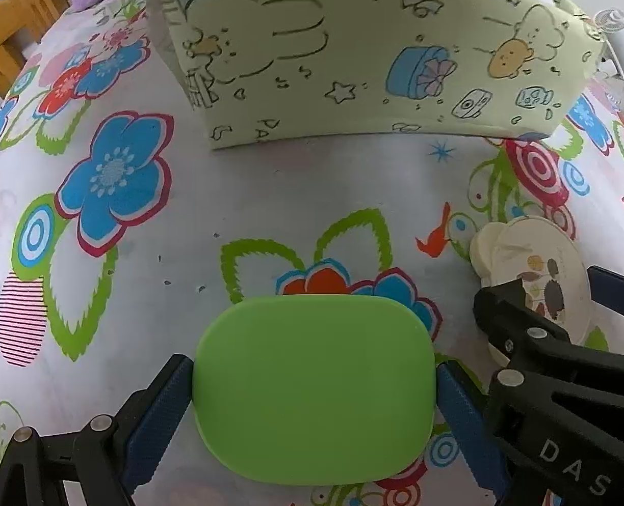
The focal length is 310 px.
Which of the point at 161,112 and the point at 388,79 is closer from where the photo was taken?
the point at 388,79

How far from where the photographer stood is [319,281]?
0.439 ft

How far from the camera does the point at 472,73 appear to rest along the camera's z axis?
10.9 cm

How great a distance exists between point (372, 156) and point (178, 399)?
14.1 centimetres

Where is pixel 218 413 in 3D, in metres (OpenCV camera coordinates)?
(-0.034, 0.058, 0.099)

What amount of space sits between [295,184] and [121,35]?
0.840 feet

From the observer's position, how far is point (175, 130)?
16.0 centimetres

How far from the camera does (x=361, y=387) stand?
0.102m

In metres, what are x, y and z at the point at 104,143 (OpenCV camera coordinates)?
(-0.132, -0.072, 0.159)

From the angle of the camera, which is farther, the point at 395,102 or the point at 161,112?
the point at 161,112

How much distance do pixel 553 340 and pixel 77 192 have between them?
0.238 metres

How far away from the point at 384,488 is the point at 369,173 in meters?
0.149

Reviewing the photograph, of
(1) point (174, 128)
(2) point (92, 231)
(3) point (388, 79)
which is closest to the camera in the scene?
(3) point (388, 79)

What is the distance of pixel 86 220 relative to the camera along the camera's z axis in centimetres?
14.2

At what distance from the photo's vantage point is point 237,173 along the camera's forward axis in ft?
0.493

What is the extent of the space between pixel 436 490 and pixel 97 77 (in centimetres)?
35.6

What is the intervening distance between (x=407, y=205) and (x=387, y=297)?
0.154 ft

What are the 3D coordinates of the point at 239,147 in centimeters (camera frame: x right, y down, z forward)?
(-3.8, -5.5, 15.5)

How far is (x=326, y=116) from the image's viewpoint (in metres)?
0.137

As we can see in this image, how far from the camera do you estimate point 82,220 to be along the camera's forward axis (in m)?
0.142

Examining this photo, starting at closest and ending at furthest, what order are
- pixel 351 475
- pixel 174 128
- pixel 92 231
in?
pixel 351 475
pixel 92 231
pixel 174 128

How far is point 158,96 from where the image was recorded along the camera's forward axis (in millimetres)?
170

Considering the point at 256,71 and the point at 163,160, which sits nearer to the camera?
the point at 256,71
